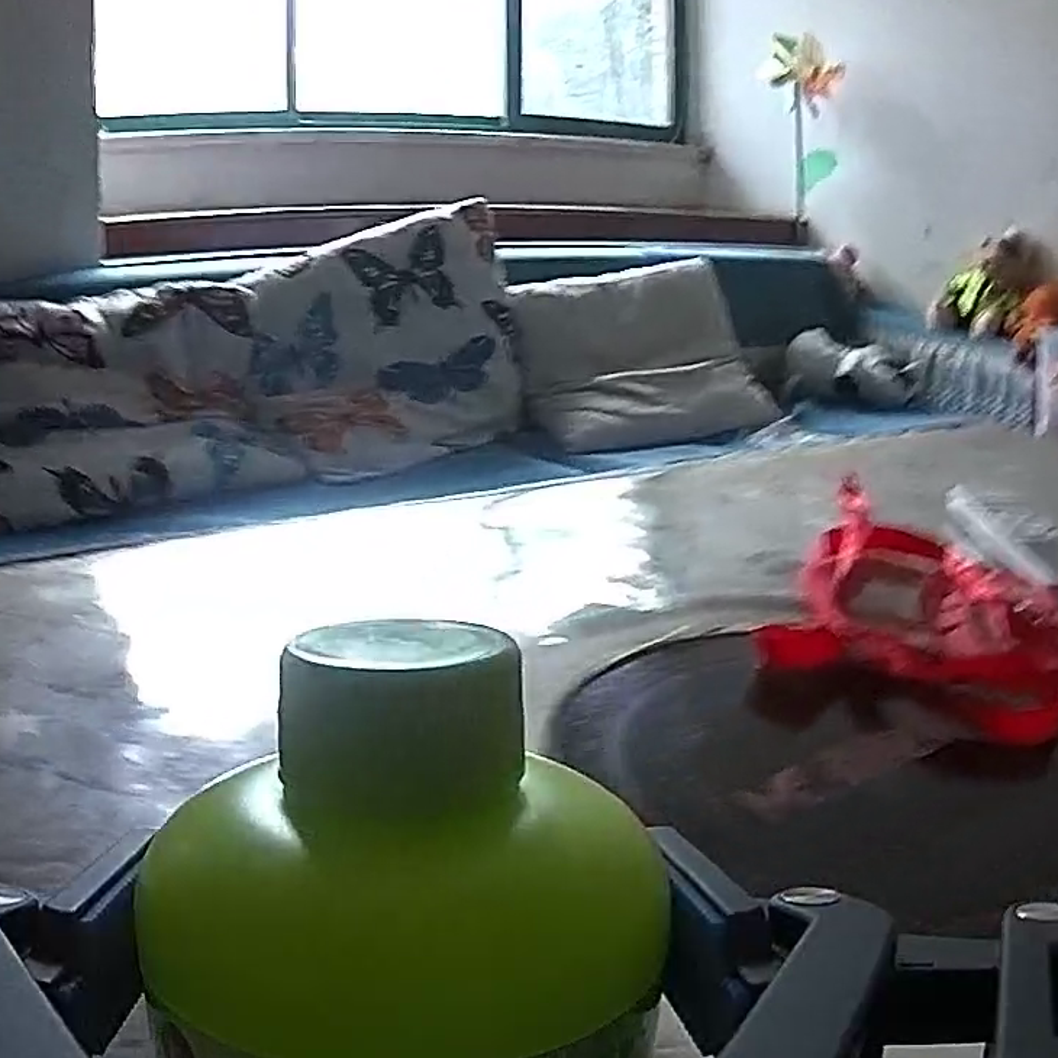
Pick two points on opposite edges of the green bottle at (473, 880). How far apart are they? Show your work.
Actual size ≈ 5.8 cm
Endpoints: (136, 892), (662, 874)
Apparent size = √((662 − 136)² + (892 − 874)²) = 526 px
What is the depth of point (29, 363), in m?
1.757
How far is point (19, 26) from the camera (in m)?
1.790
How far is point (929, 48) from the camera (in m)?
2.362
